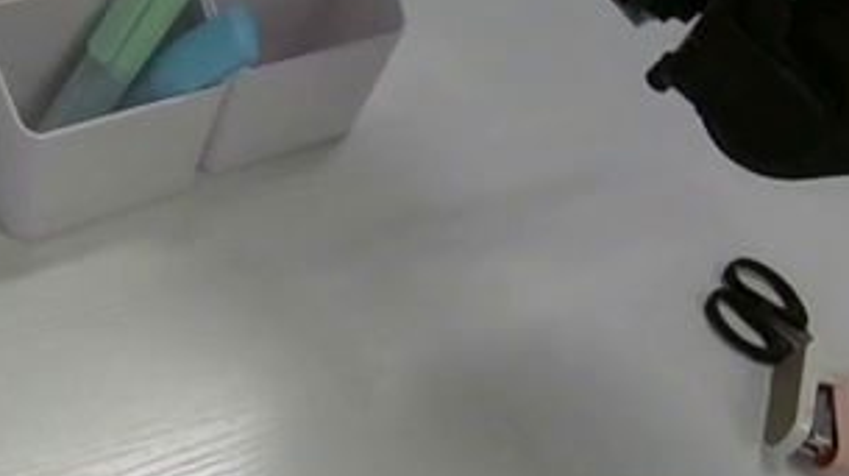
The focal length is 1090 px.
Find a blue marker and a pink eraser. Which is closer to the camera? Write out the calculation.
Blue marker: at (201, 51), depth ≈ 42.4 cm
Pink eraser: at (833, 424), depth ≈ 51.3 cm
Comparison: 42.4 < 51.3
Closer to the camera: blue marker
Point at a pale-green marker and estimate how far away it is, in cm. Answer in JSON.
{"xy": [123, 34], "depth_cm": 41.9}
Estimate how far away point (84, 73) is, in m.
0.430
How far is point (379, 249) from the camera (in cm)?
51.4
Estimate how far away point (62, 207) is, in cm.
45.1
